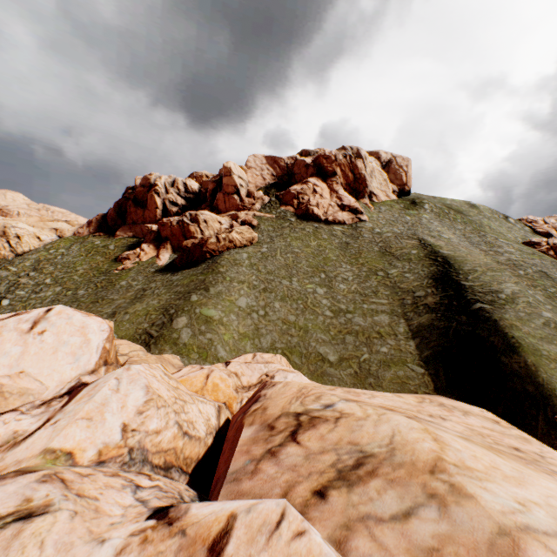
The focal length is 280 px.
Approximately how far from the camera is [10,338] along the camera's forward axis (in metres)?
9.20

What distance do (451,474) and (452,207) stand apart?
67545 millimetres

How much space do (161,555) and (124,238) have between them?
173 feet

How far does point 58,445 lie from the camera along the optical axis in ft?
19.9

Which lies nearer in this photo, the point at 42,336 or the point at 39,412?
the point at 39,412

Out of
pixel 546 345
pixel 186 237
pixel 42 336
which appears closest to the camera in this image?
pixel 42 336

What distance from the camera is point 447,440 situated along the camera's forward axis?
17.3 feet

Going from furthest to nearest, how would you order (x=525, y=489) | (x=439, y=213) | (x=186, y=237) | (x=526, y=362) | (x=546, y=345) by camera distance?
1. (x=439, y=213)
2. (x=186, y=237)
3. (x=546, y=345)
4. (x=526, y=362)
5. (x=525, y=489)

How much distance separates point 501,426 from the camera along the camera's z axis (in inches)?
386

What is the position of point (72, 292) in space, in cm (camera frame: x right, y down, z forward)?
(-2554, 178, 3456)

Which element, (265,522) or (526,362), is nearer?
(265,522)

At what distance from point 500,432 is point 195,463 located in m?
9.57

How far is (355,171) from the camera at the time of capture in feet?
176

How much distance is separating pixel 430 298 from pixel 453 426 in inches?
857

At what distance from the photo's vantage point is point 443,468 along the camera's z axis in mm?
4461

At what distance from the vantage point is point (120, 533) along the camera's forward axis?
408 cm

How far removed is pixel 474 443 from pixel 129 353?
68.9ft

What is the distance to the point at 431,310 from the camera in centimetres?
2559

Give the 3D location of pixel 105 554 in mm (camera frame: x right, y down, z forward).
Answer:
(-2343, 3748, 3777)

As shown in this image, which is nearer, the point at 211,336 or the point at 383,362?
the point at 383,362

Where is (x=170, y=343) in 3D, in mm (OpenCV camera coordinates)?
(-8717, 5216, 22406)

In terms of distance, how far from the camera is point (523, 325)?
761 inches

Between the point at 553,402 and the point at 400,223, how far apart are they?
37204 millimetres
